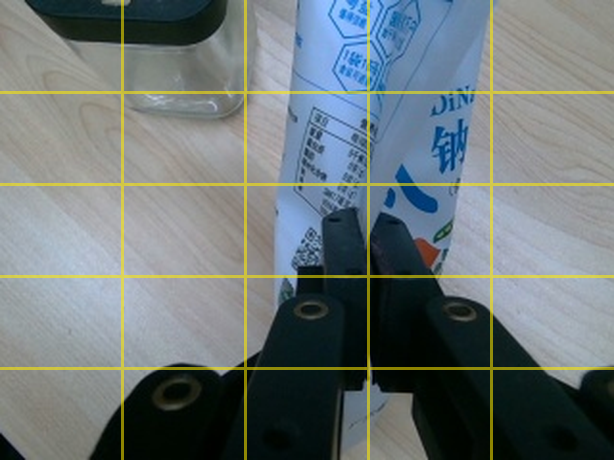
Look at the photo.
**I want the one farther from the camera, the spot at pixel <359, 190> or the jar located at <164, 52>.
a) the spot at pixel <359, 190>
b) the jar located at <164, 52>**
b

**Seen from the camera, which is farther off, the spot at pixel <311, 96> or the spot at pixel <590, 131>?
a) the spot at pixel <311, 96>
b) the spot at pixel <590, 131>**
b

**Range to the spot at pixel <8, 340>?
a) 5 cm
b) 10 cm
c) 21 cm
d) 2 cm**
c

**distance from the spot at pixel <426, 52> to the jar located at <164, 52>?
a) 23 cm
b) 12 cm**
b

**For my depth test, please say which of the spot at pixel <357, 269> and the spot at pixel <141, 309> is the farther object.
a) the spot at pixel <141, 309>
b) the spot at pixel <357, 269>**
a

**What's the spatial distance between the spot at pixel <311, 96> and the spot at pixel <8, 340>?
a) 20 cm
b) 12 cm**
a

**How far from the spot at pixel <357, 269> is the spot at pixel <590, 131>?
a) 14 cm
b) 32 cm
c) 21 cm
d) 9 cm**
c

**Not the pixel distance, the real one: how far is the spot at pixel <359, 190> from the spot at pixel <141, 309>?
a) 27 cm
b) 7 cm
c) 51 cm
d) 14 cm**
d

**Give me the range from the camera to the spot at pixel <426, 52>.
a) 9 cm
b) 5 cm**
a

